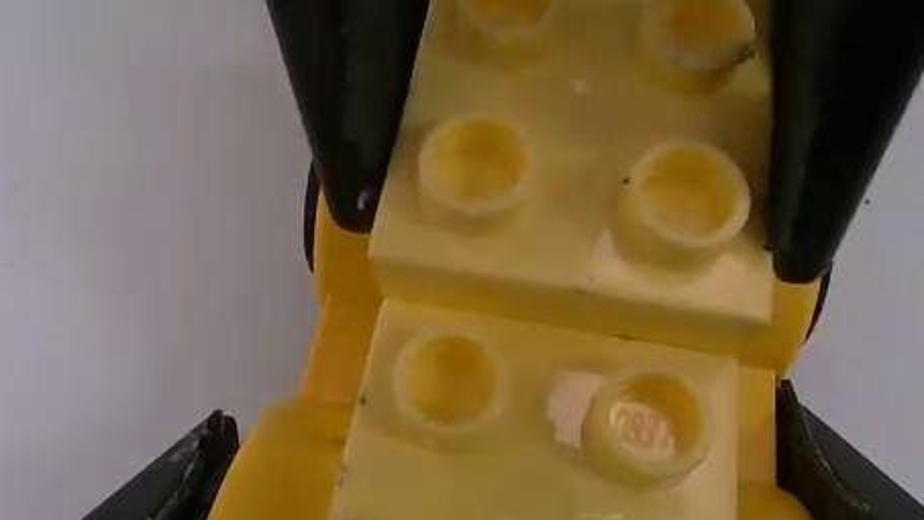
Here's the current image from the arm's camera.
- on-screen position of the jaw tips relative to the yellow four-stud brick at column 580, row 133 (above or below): below
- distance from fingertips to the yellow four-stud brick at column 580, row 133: 4.6 cm
